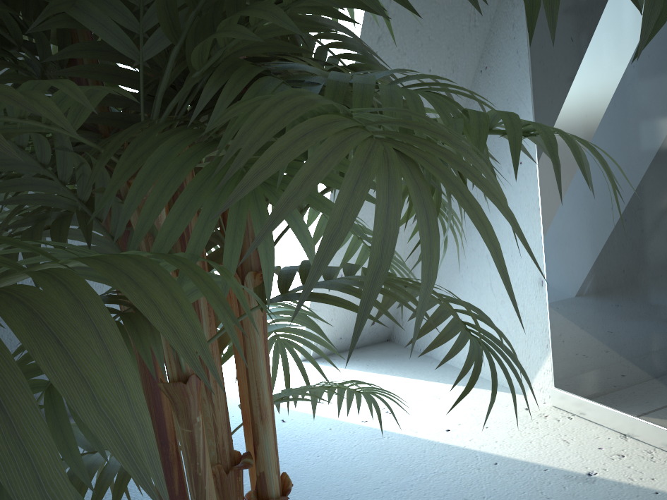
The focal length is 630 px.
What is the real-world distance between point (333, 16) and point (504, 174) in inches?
63.1

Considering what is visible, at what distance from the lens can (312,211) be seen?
0.83 m

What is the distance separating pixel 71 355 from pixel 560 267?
1.75 meters

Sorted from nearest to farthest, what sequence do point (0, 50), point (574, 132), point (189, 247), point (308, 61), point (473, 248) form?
point (189, 247), point (0, 50), point (308, 61), point (574, 132), point (473, 248)

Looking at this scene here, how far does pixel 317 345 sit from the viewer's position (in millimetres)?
2615

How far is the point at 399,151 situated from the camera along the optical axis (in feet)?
0.77

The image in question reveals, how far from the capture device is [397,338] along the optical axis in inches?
108

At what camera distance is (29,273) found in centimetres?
25

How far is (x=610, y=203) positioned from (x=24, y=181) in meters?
1.46

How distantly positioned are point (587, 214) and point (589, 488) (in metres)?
0.69

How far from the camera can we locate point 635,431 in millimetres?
1624

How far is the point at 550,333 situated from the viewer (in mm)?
1863

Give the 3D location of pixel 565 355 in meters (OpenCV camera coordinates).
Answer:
(0.67, 0.30, 1.82)

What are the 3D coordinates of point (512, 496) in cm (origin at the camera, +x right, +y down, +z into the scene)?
(41, 56, 142)

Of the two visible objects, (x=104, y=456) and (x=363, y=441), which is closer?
(x=104, y=456)

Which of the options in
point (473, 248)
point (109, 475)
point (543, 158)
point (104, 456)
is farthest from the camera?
point (473, 248)

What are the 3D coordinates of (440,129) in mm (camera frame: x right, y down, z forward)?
(43, -49, 256)

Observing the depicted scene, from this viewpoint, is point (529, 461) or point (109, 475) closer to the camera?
point (109, 475)

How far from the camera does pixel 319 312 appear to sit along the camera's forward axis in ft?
8.14

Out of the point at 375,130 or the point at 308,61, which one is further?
the point at 308,61

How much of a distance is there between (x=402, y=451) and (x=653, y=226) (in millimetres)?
859

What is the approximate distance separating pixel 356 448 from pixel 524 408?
1.77ft

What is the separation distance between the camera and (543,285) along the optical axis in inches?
73.2
